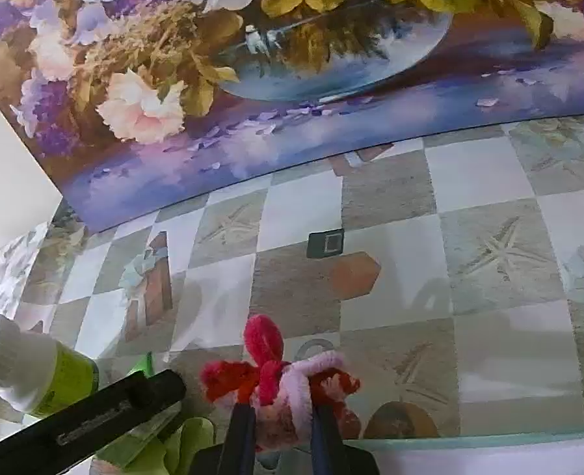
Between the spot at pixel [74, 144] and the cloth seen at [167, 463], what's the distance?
Approximately 29.9 cm.
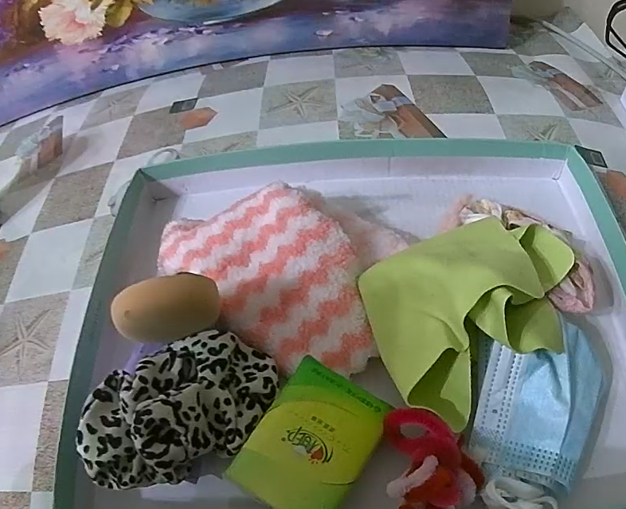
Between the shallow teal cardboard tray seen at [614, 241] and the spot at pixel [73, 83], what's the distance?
Approximately 53.6 cm.
